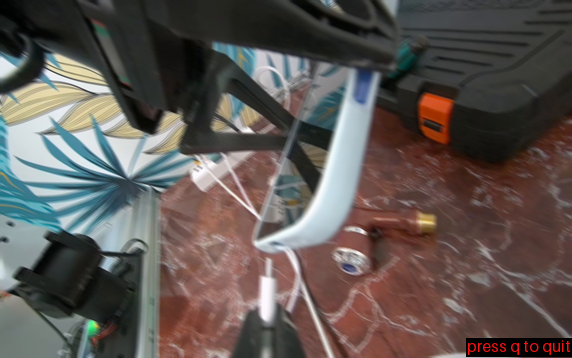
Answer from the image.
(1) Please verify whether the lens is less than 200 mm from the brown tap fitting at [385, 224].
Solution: No.
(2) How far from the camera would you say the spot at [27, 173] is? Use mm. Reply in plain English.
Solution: The distance from the camera to the spot at [27, 173] is 476 mm.
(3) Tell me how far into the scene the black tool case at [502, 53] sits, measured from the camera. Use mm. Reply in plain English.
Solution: Along the camera's viewing axis, the black tool case at [502, 53] is 262 mm out.
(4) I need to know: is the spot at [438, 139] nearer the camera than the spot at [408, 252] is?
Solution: No.
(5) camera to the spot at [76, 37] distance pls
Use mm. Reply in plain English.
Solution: By my estimate, the spot at [76, 37] is 81 mm from the camera.
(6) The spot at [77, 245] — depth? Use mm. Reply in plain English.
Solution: The spot at [77, 245] sits 282 mm from the camera.
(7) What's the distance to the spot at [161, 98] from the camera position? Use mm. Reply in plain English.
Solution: The depth of the spot at [161, 98] is 91 mm.
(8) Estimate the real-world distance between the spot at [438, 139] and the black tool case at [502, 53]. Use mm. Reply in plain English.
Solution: The distance separating the spot at [438, 139] and the black tool case at [502, 53] is roughly 90 mm.
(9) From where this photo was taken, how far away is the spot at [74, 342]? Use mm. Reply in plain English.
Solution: Looking through the camera, the spot at [74, 342] is about 349 mm away.
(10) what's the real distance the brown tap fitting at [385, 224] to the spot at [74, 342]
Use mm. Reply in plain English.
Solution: Straight-line distance, the brown tap fitting at [385, 224] to the spot at [74, 342]: 509 mm.
